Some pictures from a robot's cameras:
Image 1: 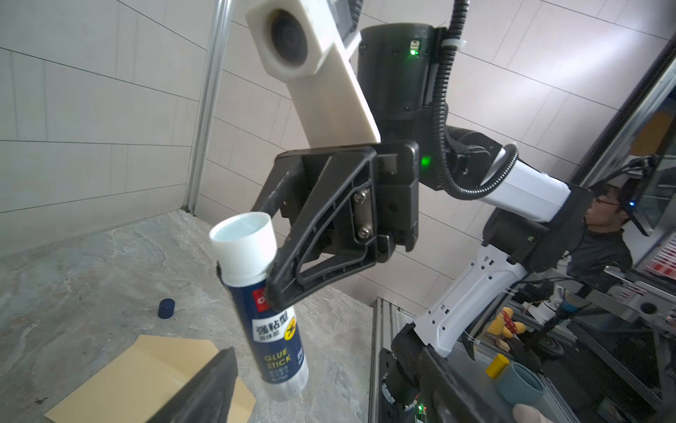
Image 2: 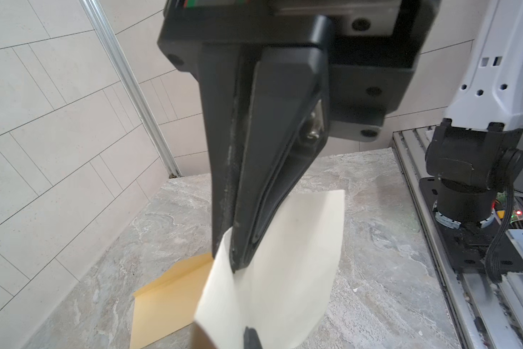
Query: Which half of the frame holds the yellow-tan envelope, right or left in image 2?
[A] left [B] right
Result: A
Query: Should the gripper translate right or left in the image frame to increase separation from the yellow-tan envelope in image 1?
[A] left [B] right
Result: B
